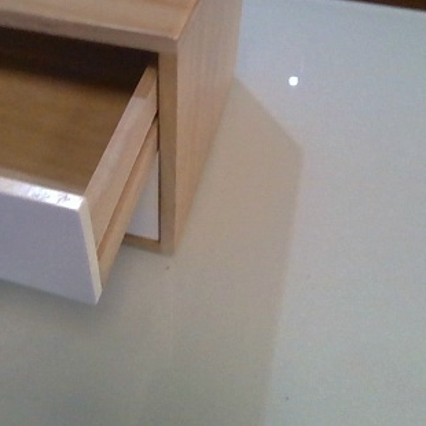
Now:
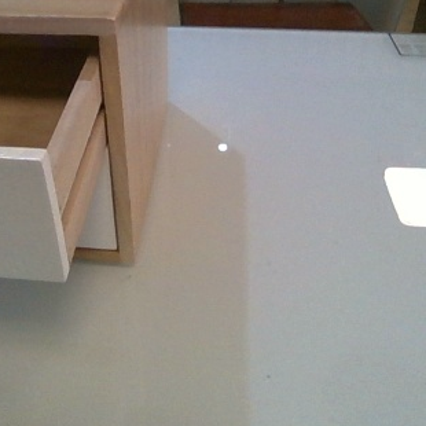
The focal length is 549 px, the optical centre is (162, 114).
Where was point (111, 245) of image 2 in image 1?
[154, 236]
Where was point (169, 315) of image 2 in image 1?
[201, 313]
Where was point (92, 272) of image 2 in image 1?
[134, 257]
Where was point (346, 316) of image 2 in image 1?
[379, 345]
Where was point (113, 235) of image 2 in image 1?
[156, 228]
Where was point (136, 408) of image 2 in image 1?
[156, 403]
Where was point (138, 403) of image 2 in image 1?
[158, 398]
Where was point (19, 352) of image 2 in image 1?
[56, 326]
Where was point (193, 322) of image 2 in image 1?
[223, 324]
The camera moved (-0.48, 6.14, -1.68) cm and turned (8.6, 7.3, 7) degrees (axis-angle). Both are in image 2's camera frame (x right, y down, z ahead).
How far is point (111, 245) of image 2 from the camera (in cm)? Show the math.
In image 1: (154, 236)
Lens distortion: small
With the camera's turn undone = (154, 236) rotated by (-8.6, -7.3, -7) degrees = (103, 332)
Shift in y = 332 - 245 = 87 px
Pixels from centre = 332 - 114 = 218 px
Depth = (focal length * move down - pixels from centre * move ahead) / shift = (549 * 6.14 - 218 * (-1.68)) / 87 = (3370.86 - (-366.24)) / 87 = 3737.1 / 87 = 43.0 cm
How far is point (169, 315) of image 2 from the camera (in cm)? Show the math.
In image 1: (201, 313)
Lens distortion: small
With the camera's turn undone = (201, 313) rotated by (-8.6, -7.3, -7) degrees = (162, 409)
Shift in y = 409 - 315 = 94 px
Pixels from centre = 409 - 114 = 295 px
Depth = (focal length * move down - pixels from centre * move ahead) / shift = (549 * 6.14 - 295 * (-1.68)) / 94 = (3370.86 - (-495.6)) / 94 = 3866.46 / 94 = 41.1 cm
